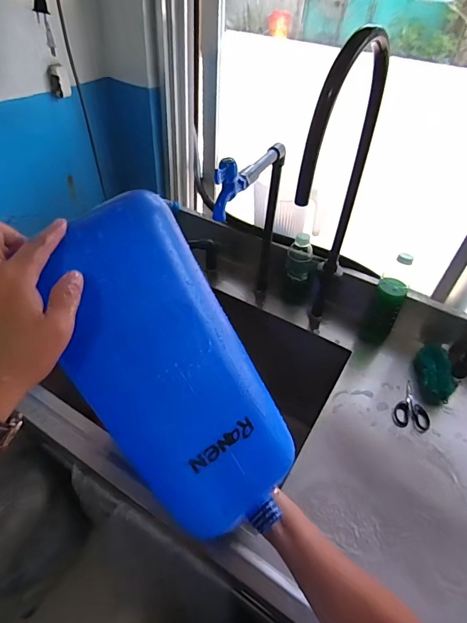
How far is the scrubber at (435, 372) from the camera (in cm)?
76.3
